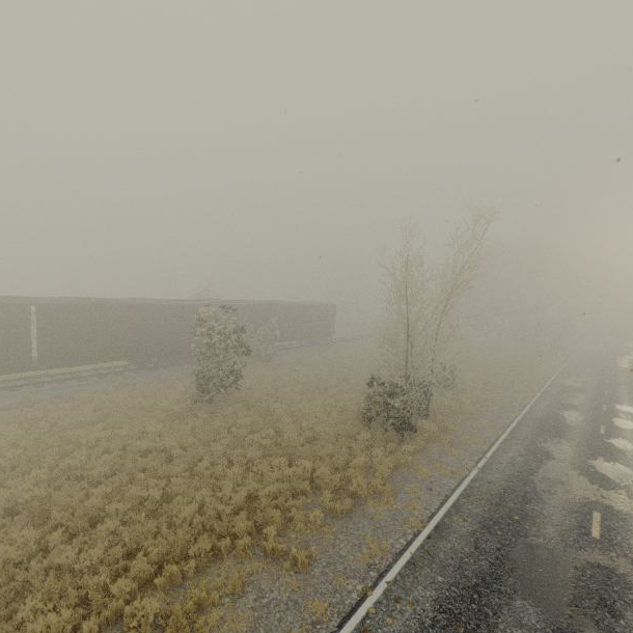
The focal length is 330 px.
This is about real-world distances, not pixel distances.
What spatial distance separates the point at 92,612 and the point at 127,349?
17455mm

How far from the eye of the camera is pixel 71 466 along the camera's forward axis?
38.1ft

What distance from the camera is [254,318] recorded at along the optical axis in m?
29.5

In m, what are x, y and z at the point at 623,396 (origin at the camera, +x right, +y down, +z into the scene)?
(22.35, 5.93, 23.87)

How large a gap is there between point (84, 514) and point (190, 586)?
455cm

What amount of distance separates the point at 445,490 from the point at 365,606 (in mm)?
5793

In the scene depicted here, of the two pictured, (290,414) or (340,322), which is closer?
(290,414)

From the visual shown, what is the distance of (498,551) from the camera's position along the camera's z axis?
28.0 feet

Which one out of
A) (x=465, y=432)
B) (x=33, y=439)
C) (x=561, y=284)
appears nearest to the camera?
(x=33, y=439)

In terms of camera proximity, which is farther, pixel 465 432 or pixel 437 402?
pixel 437 402

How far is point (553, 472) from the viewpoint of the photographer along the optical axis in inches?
498

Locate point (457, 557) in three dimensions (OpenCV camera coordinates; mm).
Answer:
(3584, 6170, 8296)

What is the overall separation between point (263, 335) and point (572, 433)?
22944 mm

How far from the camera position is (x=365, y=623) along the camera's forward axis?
258 inches

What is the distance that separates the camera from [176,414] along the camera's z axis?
16.2 m

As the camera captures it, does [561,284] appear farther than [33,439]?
Yes

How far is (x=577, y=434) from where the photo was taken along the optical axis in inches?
651

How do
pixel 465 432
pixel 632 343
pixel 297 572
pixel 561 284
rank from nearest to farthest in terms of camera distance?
pixel 297 572, pixel 465 432, pixel 561 284, pixel 632 343

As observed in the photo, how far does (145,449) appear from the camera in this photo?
13.6 m

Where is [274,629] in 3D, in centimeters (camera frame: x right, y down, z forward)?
(-84, 629, 653)

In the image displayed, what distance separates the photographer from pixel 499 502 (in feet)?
34.9

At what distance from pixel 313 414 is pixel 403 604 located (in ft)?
36.7
